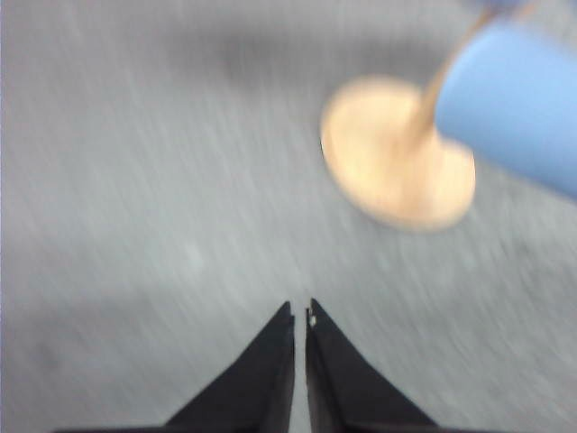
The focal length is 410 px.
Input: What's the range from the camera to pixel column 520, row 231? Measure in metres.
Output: I'd say 0.386 metres.
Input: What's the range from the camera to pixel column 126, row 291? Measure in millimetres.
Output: Depth: 271 millimetres.
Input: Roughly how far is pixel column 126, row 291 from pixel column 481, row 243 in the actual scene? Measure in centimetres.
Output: About 29.3 centimetres.
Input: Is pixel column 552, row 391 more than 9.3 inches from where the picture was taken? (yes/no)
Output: yes
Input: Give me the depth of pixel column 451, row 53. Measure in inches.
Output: Close to 20.4 inches.
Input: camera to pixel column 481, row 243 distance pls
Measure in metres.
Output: The depth is 0.367 metres.
